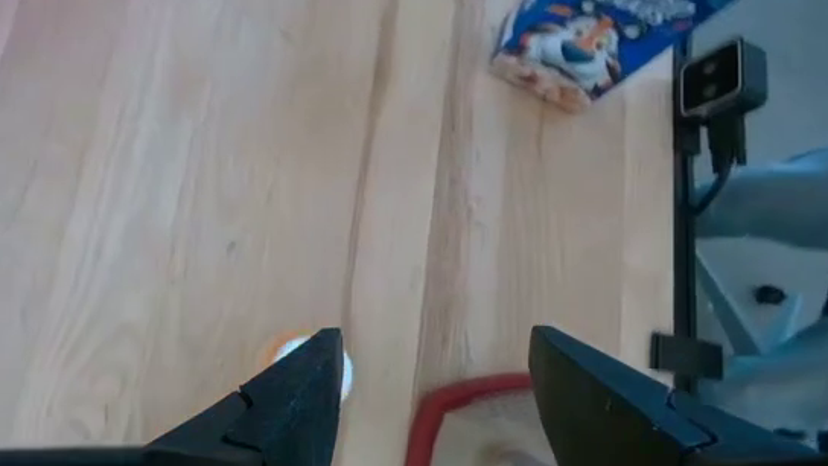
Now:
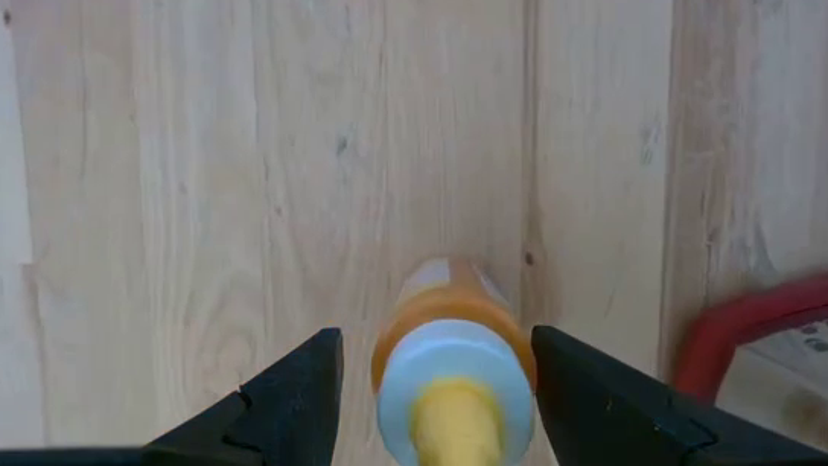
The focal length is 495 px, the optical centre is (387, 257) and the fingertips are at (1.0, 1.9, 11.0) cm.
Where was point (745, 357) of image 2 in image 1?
[451, 421]
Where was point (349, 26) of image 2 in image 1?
[251, 176]
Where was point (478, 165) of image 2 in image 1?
[318, 278]
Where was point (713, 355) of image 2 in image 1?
[437, 416]
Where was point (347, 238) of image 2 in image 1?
[221, 310]
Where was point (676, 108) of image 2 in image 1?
[430, 264]
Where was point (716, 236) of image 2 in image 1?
[445, 342]
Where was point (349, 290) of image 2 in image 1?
[214, 348]
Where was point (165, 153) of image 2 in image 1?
[92, 222]
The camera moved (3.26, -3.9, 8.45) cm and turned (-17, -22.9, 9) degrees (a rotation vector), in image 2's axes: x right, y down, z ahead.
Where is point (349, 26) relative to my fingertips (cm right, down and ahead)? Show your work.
In image 1: (251, 176)
Lens distortion: small
Without the rotation = (251, 176) rotated by (17, 22.9, -9) degrees = (426, 26)
Shift in x = 426 - 349 = 77 px
Pixels from centre = 426 - 387 = 39 px
Depth = (focal length × move right - pixels from centre × move ahead) / shift = (495 × 3.26 - 39 × 8.45) / 77 = (1613.7 - 329.55) / 77 = 1284.15 / 77 = 16.7 cm
Right of the camera = (x - centre x) × depth / focal length = (349 - 387) × 16.7 / 495 = -1.3 cm
Down from the camera = (y - centre y) × depth / focal length = (26 - 257) × 16.7 / 495 = -7.8 cm
Offset = (right, down, depth) - fingertips = (-1.3, -7.8, 16.7) - (1.0, 1.9, 11.0) = (-2.3, -9.7, 5.7) cm
Between the fingers? no
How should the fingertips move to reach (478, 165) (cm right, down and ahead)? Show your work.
In image 1: (318, 278)
Lens distortion: small
Without the rotation = (318, 278) rotated by (17, 22.9, -9) degrees = (513, 120)
Shift in y = 120 - 165 = -45 px
Pixels from centre = 120 - 257 = -137 px
Depth = (focal length × move down - pixels from centre × move ahead) / shift = (495 × (-3.9) - (-137) × 8.45) / (-45) = (-1930.5 - (-1157.65)) / (-45) = -772.85 / (-45) = 17.2 cm
Right of the camera = (x - centre x) × depth / focal length = (478 - 387) × 17.2 / 495 = 3.2 cm
Down from the camera = (y - centre y) × depth / focal length = (165 - 257) × 17.2 / 495 = -3.2 cm
Offset = (right, down, depth) - fingertips = (3.2, -3.2, 17.2) - (1.0, 1.9, 11.0) = (2.2, -5.1, 6.2) cm
Between the fingers? no
